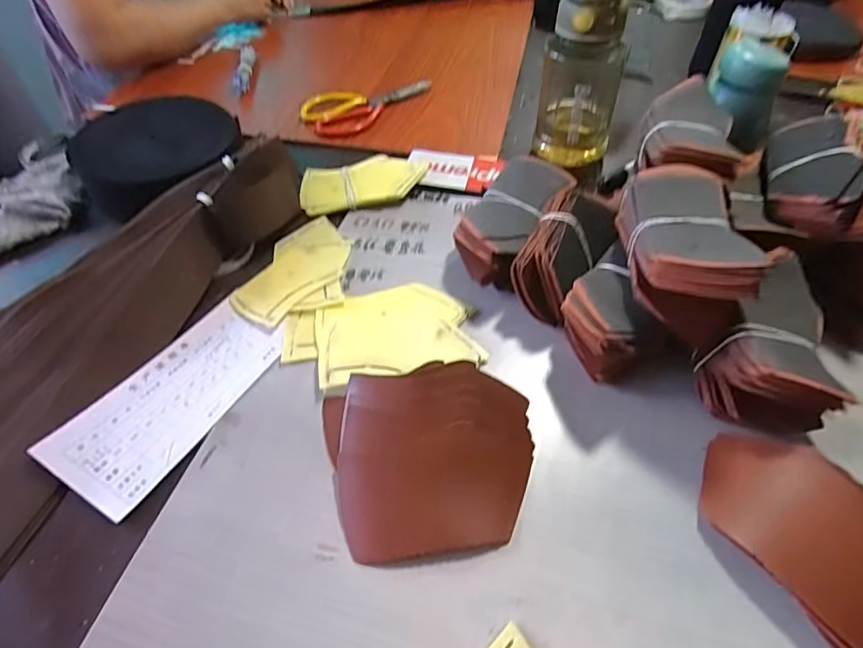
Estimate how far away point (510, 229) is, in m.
0.479
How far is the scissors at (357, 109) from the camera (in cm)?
73.5
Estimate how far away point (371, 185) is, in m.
0.580
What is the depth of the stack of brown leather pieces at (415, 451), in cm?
36.3
